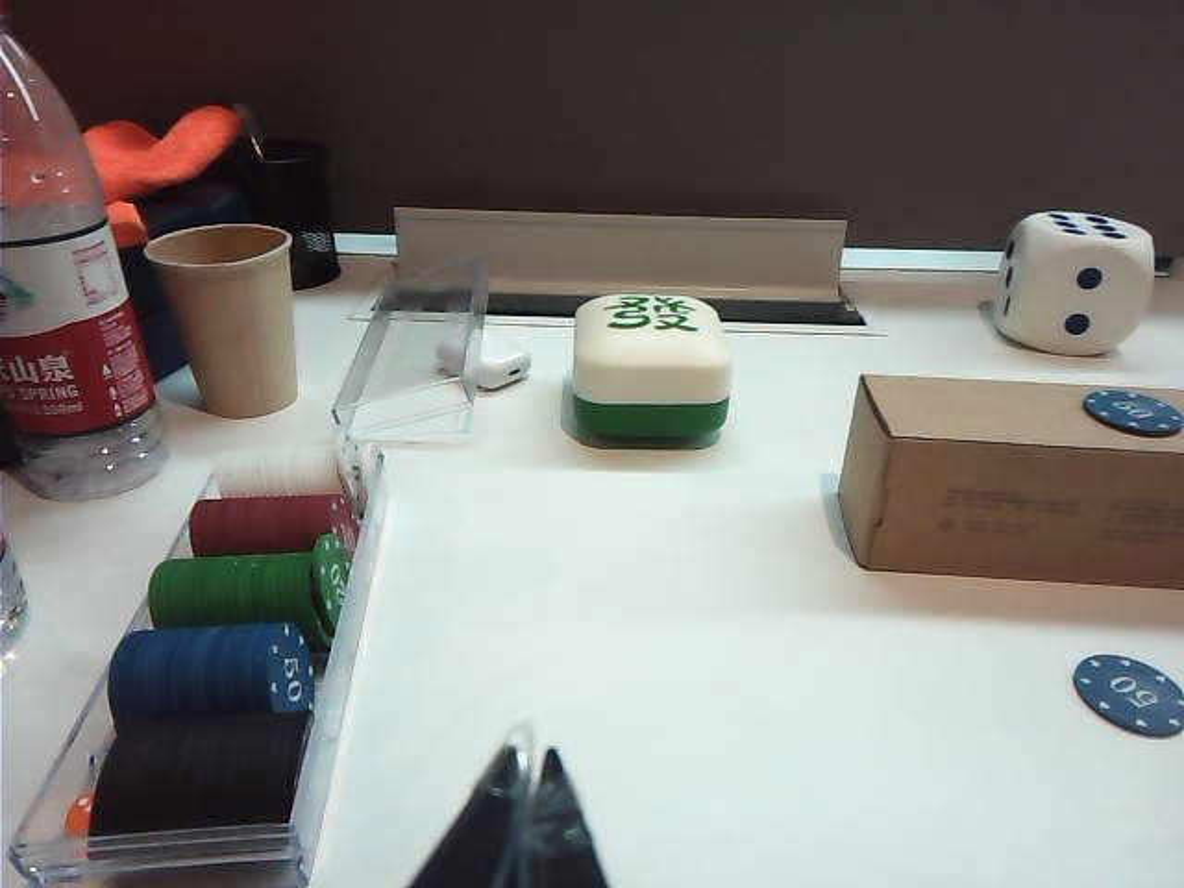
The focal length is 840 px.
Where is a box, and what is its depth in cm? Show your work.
Pixel: (972, 476)
Endpoints: (1008, 576), (1020, 384)
Apparent size = √((1020 - 1008)² + (576 - 384)²) = 192 px
True size ≈ 8.7 cm
Distance = focal length · true size / apparent size = 840 · 8.7 / 192 = 38.1 cm
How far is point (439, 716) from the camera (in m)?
0.296
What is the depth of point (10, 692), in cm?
30.4
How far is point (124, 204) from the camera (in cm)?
49.7
